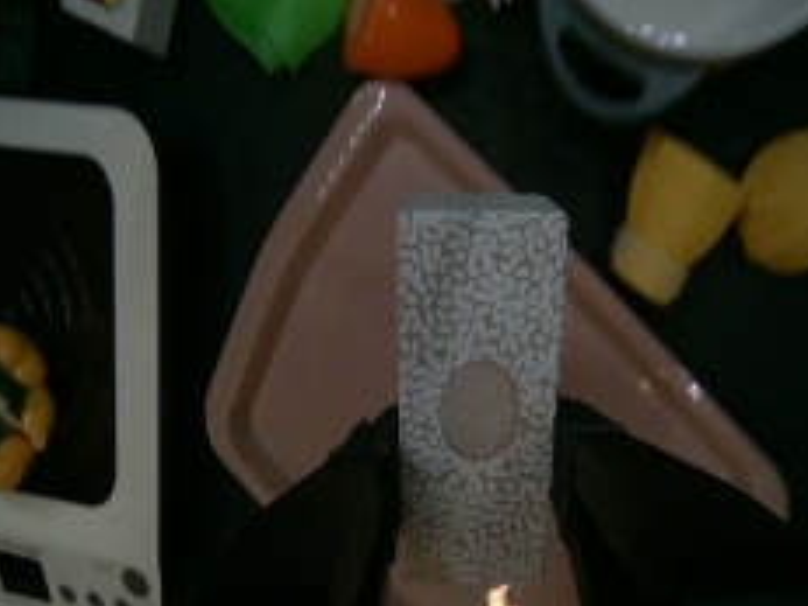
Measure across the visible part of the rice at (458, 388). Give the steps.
Actual size ≈ 3.4 cm
Edges: (400, 388), (554, 388)
Apparent size = 554 - 400 = 154 px
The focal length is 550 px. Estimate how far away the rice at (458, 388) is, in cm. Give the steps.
Distance from the camera = focal length · actual size / apparent size = 550 · 3.4 / 154 = 12.1 cm
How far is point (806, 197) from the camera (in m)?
0.190
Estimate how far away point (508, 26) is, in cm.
22.5
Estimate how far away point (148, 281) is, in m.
0.230
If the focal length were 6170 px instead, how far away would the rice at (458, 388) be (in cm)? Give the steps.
Distance from the camera = focal length · actual size / apparent size = 6170 · 3.4 / 154 = 136.2 cm
